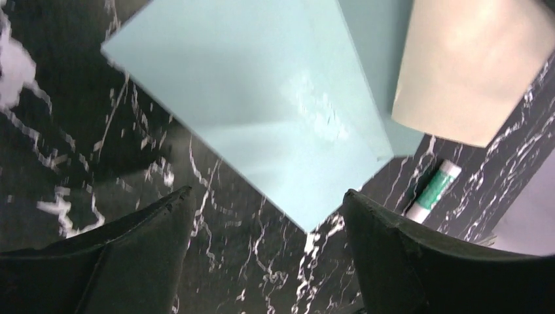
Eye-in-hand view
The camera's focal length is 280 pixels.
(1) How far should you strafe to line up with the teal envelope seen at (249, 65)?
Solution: Left by 10 millimetres
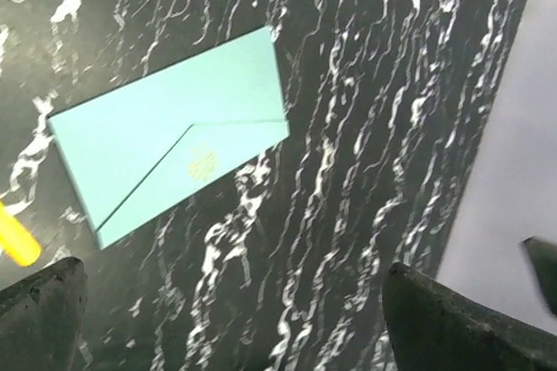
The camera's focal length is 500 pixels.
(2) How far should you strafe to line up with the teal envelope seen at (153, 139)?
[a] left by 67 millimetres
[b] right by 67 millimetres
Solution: [a] left by 67 millimetres
